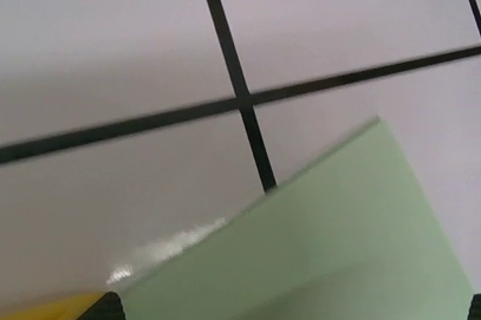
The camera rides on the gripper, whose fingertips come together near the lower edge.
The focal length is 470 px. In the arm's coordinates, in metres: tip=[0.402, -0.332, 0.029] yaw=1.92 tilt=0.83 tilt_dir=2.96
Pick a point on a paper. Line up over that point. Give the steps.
Paper: at (314, 319)
Spot straight below the gripper: (253, 305)
Error right in the picture ≈ 0.017 m
Error up in the picture ≈ -0.004 m
Picture right, in the arm's axes = (cos(yaw), sin(yaw)) = (cos(1.92), sin(1.92)) = (-0.342, 0.940)
Picture up, in the arm's axes = (-sin(yaw), cos(yaw)) = (-0.940, -0.342)
Move = error right × picture right + error up × picture up = 0.017 × (-0.342, 0.940) + (-0.004) × (-0.940, -0.342) = (-0.002, 0.017) m
Goal = tip + move = (0.402, -0.332) + (-0.002, 0.017) = (0.400, -0.315) m
Distance to move = √((-0.002)² + 0.017²) = 0.017 m
Lined up to begin with (within 0.02 m)? 0.017 < 0.02, so yes
